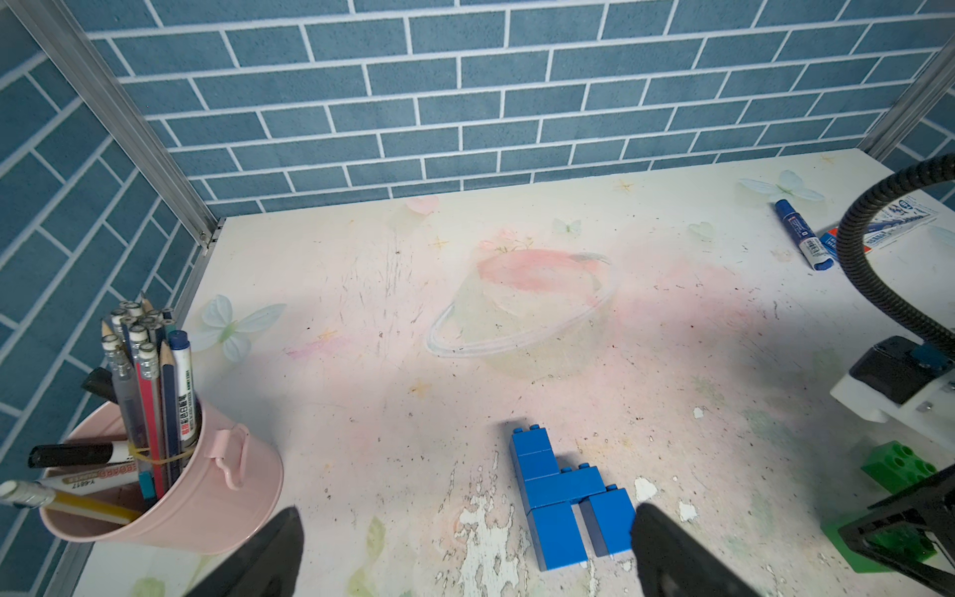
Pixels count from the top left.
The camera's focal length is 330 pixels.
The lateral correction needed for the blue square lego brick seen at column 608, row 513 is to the right.
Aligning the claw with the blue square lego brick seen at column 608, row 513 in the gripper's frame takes 0.112 meters right and 0.158 meters down.
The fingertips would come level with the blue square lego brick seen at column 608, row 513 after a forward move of 0.108 meters.
